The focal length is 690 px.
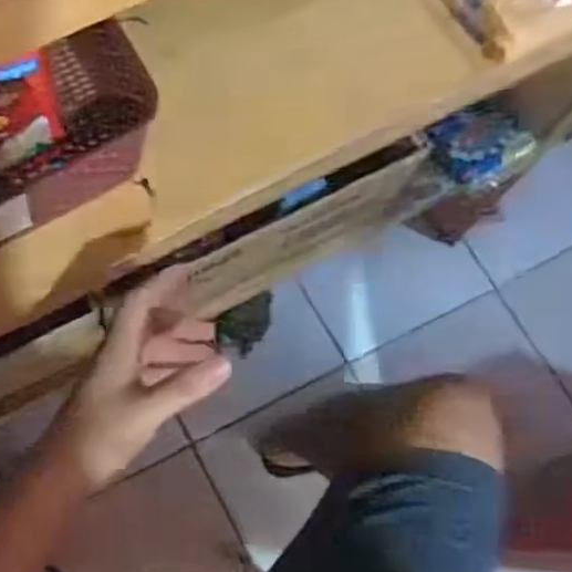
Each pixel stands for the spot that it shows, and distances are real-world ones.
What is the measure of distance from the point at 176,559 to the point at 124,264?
0.632 metres

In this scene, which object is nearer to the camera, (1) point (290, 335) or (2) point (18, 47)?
(2) point (18, 47)

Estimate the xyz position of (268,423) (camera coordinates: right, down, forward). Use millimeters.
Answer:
(-35, 231, 1148)

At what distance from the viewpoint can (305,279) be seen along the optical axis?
3.862 ft

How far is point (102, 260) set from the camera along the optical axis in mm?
575

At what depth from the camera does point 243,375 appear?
1.158 meters

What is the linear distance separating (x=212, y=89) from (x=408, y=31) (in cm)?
18.9

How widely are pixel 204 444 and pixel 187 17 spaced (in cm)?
68.0

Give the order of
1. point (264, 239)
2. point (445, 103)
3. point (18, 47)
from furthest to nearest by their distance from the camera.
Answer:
1. point (264, 239)
2. point (445, 103)
3. point (18, 47)

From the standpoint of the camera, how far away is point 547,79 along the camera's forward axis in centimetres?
93.2

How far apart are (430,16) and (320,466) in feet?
2.323

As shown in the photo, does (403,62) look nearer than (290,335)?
Yes

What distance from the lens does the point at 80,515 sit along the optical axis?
992 millimetres

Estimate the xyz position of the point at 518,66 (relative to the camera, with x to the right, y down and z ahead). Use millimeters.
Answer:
(192, -186, 677)

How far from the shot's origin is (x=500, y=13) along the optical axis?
0.659 m

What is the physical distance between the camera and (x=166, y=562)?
102.6 cm

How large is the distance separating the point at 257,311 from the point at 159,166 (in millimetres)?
587

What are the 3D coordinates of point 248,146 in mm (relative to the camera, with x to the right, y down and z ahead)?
(-39, -123, 641)

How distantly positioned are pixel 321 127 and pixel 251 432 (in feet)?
2.050

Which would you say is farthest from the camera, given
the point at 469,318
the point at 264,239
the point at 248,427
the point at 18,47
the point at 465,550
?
the point at 469,318

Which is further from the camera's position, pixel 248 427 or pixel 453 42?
pixel 248 427

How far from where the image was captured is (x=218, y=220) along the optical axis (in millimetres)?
624

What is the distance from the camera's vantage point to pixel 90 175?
0.572 meters
